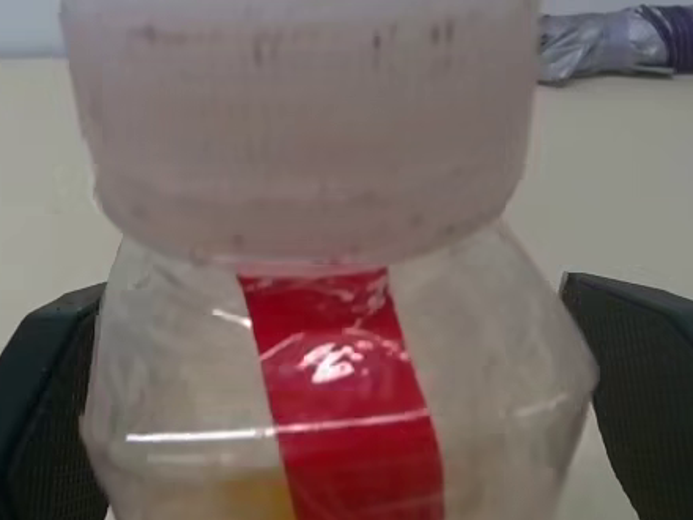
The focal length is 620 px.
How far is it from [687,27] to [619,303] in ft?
1.524

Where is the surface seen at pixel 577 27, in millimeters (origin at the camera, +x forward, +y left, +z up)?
(462, -169, 171)

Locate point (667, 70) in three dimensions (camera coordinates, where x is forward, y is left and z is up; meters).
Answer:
(0.470, -0.237, 0.141)

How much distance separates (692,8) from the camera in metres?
0.467

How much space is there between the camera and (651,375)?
3.10 inches

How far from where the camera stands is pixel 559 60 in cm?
45.5

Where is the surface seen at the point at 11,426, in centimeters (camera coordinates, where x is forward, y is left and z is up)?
(5.9, 3.3, -1.6)

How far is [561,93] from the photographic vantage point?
0.452 m

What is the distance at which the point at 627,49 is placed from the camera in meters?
0.464

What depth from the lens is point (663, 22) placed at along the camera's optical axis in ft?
1.510

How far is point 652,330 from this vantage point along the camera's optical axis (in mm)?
78

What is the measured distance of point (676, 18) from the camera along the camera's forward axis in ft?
1.518

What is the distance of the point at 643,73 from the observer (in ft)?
1.590
